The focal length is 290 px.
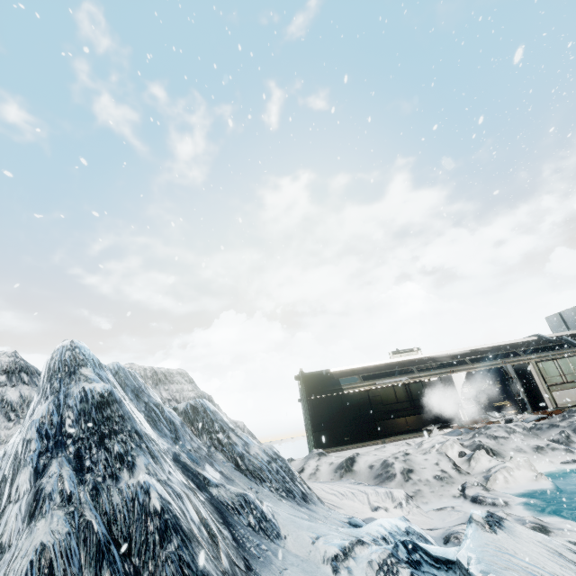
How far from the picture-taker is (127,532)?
130 inches

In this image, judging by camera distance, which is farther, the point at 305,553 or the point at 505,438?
the point at 505,438

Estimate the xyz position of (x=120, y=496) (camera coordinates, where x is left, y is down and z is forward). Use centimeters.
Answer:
(213, 265, 366)

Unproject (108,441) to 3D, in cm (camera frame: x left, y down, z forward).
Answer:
(270, 230, 432)

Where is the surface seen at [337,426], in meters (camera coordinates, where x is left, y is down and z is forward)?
(-2.86, 7.91, 16.48)

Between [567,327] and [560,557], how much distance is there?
32.4 metres

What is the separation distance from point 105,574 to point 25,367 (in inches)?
259

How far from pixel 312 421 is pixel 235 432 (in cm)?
1029

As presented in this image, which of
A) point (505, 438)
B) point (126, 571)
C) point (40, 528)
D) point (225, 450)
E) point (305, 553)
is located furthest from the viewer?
point (505, 438)

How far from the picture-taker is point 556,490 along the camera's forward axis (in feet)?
28.7

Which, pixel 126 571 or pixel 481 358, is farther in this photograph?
pixel 481 358

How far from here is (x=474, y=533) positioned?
3.70 m

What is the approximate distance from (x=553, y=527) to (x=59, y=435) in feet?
32.3

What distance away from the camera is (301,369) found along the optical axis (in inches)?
779

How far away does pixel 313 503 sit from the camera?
620cm

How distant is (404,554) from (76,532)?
13.4 ft

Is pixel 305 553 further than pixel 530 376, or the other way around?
pixel 530 376

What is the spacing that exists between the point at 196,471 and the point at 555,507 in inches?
383

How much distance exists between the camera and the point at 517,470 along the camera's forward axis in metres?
9.71

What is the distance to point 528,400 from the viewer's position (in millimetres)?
17047

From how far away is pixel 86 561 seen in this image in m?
2.99

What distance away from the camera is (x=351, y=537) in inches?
180

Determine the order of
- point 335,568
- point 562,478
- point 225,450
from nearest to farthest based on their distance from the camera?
point 335,568, point 225,450, point 562,478
